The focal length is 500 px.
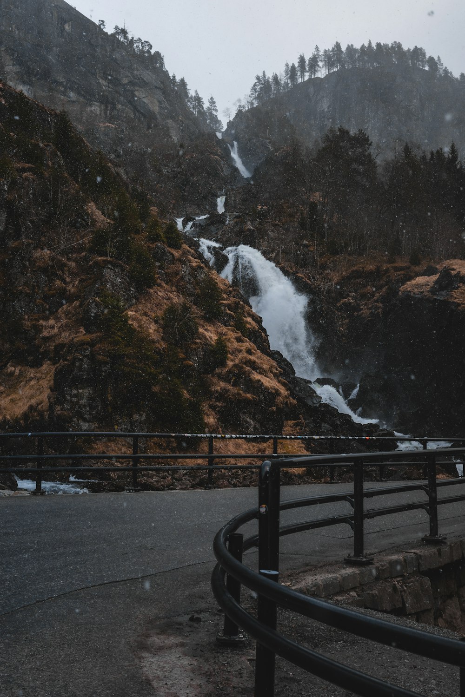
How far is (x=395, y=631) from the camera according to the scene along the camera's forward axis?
137 cm

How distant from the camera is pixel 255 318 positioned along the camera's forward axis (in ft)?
113

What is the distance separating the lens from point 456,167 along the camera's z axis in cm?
5588

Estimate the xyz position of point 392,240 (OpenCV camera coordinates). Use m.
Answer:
(16.53, -11.11, 51.72)

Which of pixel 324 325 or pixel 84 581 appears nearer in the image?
pixel 84 581

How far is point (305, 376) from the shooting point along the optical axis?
1510 inches

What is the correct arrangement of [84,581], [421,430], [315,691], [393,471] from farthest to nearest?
1. [421,430]
2. [393,471]
3. [84,581]
4. [315,691]

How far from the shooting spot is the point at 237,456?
12.1 m

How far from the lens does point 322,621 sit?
5.06 ft

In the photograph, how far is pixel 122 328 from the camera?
24359mm

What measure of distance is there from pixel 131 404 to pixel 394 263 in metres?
34.4

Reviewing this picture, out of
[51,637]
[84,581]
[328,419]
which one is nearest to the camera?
[51,637]

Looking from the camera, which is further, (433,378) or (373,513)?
(433,378)

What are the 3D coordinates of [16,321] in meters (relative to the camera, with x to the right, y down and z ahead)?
(-11.15, -1.38, 25.81)

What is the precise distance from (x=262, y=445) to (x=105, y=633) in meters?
21.4

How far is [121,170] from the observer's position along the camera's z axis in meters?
50.4

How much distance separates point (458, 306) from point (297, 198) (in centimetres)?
3198

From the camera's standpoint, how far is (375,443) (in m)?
27.4

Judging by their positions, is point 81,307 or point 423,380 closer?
point 81,307

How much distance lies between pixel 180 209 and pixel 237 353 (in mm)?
42963

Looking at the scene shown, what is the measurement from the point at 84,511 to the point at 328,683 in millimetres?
6111

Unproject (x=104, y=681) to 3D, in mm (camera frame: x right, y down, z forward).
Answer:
(-670, 1744, 2619)

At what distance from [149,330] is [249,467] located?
15.5 m
